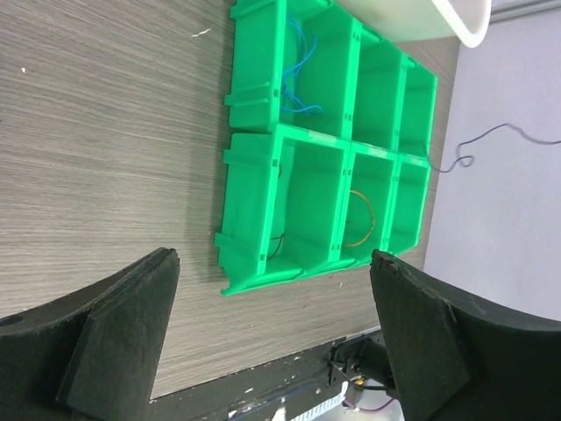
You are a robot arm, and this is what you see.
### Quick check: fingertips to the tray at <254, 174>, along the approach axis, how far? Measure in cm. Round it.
Roughly 16 centimetres ahead of the tips.

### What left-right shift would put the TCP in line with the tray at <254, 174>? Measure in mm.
21 millimetres to the left.

